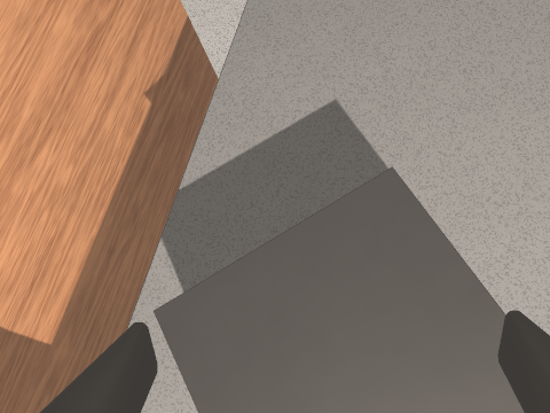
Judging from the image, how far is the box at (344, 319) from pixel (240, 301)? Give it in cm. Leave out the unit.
7.7
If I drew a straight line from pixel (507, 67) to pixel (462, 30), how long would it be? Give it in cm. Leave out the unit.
6.7
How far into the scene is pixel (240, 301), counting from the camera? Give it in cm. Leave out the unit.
33.5
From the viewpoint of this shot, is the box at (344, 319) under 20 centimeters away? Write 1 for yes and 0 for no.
0
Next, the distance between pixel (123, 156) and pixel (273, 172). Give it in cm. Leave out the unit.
50.0
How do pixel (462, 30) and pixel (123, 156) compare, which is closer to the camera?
pixel (462, 30)
